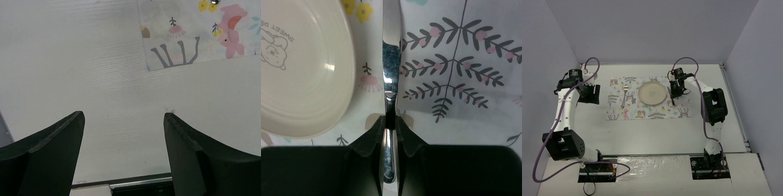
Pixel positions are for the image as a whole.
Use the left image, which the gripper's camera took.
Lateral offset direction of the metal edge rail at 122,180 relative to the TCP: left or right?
Left

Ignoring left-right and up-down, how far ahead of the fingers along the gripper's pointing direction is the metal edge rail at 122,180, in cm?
4.0 cm

